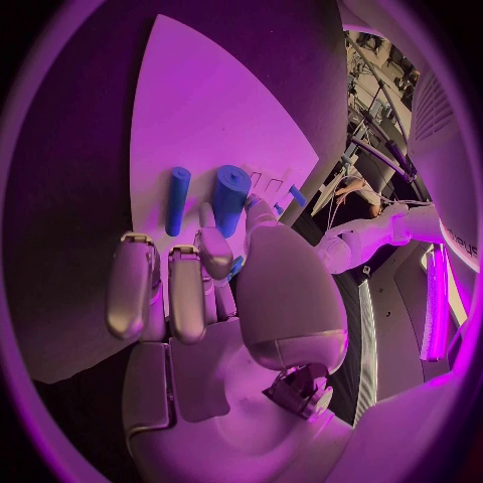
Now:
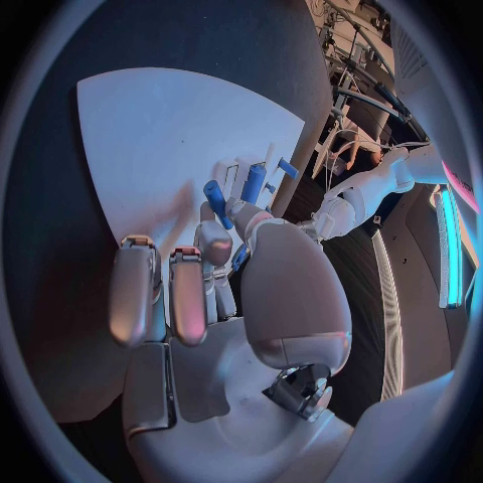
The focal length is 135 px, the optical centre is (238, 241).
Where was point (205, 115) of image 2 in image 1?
[248, 115]
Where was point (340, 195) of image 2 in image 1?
[340, 236]
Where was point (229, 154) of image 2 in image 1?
[255, 161]
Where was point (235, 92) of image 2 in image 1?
[275, 107]
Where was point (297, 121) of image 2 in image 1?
[313, 155]
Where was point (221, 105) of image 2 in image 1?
[262, 113]
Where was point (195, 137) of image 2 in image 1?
[234, 130]
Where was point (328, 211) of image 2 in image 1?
[327, 249]
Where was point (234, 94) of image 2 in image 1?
[274, 108]
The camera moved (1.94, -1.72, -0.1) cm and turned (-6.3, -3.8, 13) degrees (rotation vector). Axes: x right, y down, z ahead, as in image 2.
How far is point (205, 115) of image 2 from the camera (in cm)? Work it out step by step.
In image 1: (248, 115)
Lens distortion: too large to triangulate
Depth by eye ~ 8.8 cm
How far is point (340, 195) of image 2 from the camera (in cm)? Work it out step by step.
In image 1: (340, 236)
Lens distortion: too large to triangulate
Depth by eye ~ 31.7 cm
